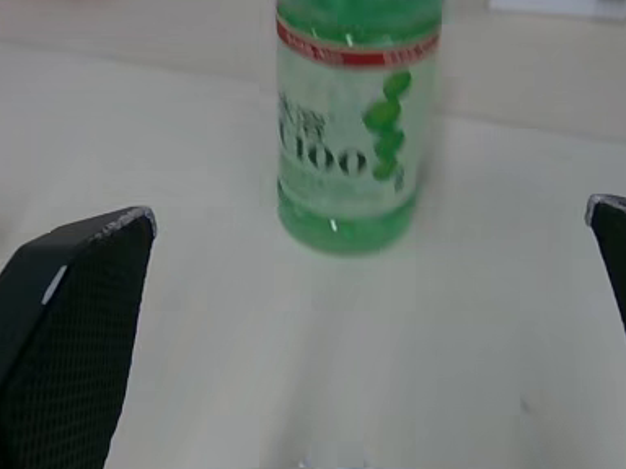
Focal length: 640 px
Prompt: Give the 3D distance separating the juice bottle near (361, 101) and the spot at pixel (119, 347).
A. 0.078 m B. 0.157 m C. 0.019 m D. 0.039 m
Response: B

Prompt: Give the 3D distance separating the spot at pixel (277, 236) and the spot at pixel (568, 10).
A. 0.279 m B. 0.607 m
Response: A

Prompt: Give the 3D distance separating the spot at pixel (405, 308) and the spot at pixel (387, 253).
A. 0.015 m B. 0.030 m C. 0.057 m D. 0.111 m
Response: B

Prompt: Give the 3D distance separating the spot at pixel (401, 77) and the spot at pixel (421, 35).
Response: 0.016 m

